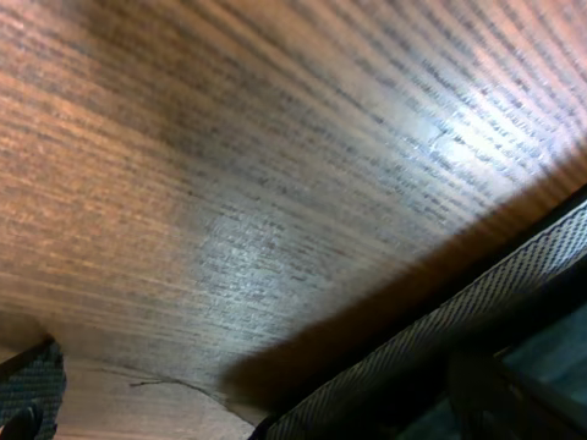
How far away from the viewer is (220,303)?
3.88 inches

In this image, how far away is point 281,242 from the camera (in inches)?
3.60

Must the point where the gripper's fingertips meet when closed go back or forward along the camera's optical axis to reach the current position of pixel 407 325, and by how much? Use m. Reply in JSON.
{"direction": "forward", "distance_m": 0.021}

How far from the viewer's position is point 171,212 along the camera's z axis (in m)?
0.08

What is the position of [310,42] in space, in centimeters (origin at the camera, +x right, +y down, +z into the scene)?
(0.3, -2.9, 6.5)

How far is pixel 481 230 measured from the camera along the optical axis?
0.361 ft

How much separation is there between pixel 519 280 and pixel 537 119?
4.6 cm

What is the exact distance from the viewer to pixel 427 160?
3.50 inches

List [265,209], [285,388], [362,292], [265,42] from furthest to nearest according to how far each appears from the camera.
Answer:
1. [285,388]
2. [362,292]
3. [265,209]
4. [265,42]

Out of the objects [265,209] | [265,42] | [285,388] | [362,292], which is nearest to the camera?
[265,42]

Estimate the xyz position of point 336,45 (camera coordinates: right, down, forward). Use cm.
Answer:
(0.7, -2.9, 6.7)

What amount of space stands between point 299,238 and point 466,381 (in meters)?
0.05

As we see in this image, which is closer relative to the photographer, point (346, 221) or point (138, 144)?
point (138, 144)

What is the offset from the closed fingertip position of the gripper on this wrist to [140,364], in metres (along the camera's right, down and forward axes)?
(-0.033, 0.006, 0.010)

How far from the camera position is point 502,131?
0.295 ft

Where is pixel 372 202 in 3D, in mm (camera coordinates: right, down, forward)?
(18, -4, 92)

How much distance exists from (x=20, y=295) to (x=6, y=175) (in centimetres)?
3.0

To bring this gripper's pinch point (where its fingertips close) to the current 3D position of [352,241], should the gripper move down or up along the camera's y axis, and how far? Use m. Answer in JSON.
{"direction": "up", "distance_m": 0.029}

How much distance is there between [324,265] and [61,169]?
0.06 metres

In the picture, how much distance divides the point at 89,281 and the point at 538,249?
0.11m

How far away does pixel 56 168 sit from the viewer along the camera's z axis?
0.06 meters

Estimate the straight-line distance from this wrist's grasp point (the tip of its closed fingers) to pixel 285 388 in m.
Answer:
0.05

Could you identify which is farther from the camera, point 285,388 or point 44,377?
point 285,388

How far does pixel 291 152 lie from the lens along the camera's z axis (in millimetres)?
77

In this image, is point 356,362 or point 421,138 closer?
point 421,138

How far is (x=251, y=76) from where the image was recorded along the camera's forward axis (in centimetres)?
6.5
